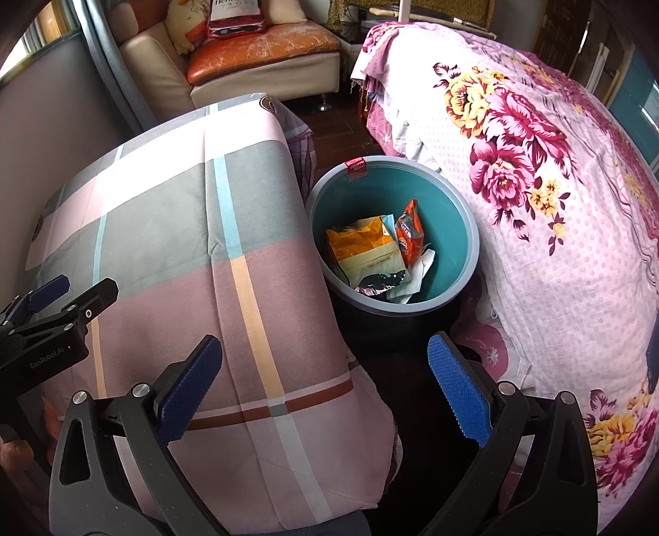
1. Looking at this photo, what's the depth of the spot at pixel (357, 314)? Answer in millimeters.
around 310 mm
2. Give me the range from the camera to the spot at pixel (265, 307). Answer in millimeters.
around 212 mm
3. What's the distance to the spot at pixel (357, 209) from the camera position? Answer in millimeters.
around 423 mm
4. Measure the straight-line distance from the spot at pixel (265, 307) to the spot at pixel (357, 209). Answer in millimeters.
around 271 mm
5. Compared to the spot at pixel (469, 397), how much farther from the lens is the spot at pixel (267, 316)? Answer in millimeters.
around 142 mm
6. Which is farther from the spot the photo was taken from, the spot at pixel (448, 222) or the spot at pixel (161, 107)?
the spot at pixel (161, 107)
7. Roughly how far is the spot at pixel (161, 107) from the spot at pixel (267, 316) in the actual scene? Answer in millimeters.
around 1043 mm
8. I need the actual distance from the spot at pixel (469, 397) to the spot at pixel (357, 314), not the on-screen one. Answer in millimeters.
around 244 mm
